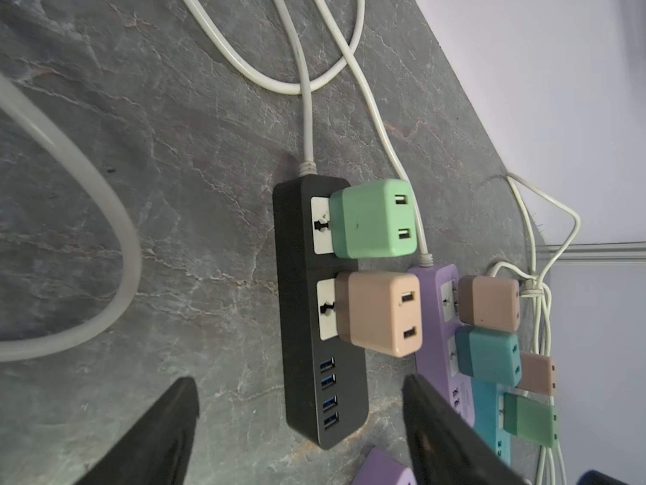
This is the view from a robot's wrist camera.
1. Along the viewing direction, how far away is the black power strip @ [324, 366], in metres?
0.181 m.
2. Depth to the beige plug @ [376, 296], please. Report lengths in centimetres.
16.2 cm.
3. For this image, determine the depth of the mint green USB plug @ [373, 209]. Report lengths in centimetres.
16.4 cm.
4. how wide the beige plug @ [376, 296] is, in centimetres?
4.9 cm.
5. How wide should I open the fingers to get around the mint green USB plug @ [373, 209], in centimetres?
5.1 cm.
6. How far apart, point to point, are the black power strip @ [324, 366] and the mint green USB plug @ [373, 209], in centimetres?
9.6 cm.
